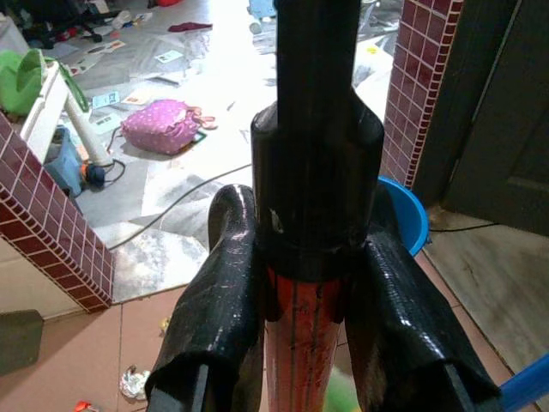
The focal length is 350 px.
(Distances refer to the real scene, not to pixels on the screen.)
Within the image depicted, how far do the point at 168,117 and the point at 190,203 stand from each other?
375 millimetres

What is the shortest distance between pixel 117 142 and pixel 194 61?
0.711 meters

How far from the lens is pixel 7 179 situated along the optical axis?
66.0 centimetres

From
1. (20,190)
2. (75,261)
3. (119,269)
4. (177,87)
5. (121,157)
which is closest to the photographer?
(20,190)

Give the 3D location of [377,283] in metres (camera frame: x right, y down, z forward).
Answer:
(0.019, 0.015, 0.066)

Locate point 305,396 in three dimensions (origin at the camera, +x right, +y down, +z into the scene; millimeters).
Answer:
(9, 59, 108)

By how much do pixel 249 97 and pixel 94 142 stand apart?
67.2 centimetres

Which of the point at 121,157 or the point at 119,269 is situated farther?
the point at 121,157

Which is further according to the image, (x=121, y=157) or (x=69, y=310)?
(x=121, y=157)

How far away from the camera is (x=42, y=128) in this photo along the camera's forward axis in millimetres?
934

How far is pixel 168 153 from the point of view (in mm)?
1336

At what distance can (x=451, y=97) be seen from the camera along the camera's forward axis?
2.531 feet

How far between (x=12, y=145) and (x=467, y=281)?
3.545 ft

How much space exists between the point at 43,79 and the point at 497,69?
1199 millimetres

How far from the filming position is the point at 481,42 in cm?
69.0

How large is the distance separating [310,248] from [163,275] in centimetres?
99.1

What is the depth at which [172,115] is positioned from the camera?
4.364 ft

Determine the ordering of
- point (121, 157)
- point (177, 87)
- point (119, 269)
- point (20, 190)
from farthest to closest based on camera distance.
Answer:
point (177, 87) → point (121, 157) → point (119, 269) → point (20, 190)

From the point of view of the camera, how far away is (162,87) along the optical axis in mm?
1714

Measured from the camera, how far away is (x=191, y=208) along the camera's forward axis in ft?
3.762

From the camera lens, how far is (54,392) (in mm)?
800

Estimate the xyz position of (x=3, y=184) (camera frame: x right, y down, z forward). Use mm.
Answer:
(-508, -39, 644)

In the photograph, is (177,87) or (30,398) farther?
(177,87)
